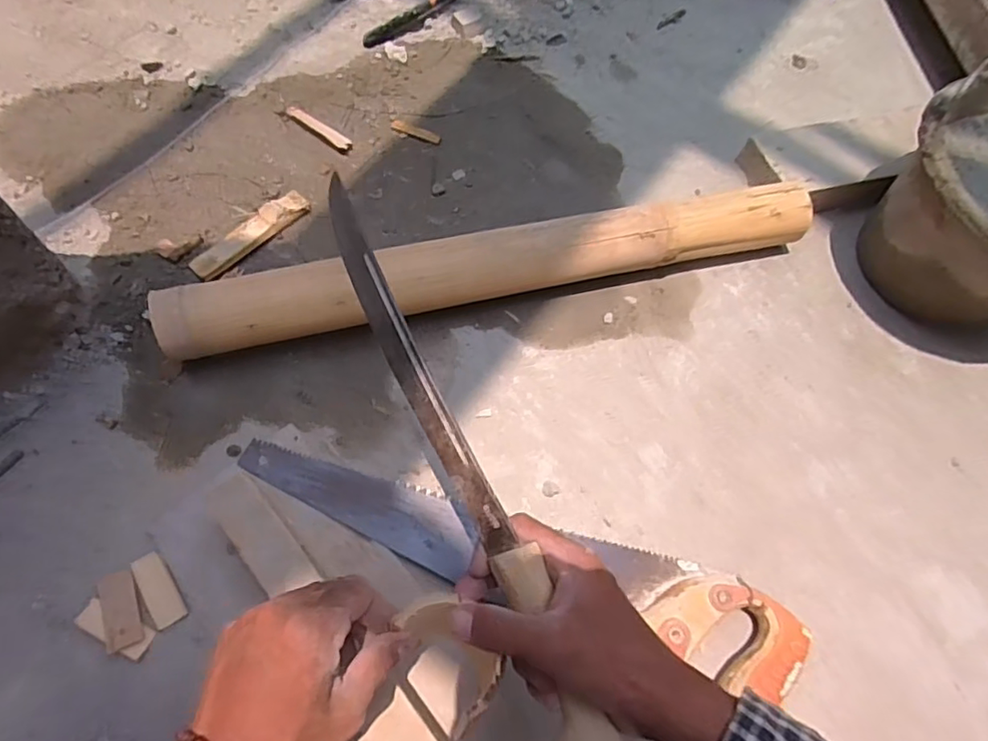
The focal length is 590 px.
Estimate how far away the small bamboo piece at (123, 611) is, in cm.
48.0
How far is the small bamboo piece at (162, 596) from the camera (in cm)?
49.2
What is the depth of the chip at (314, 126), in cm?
71.6
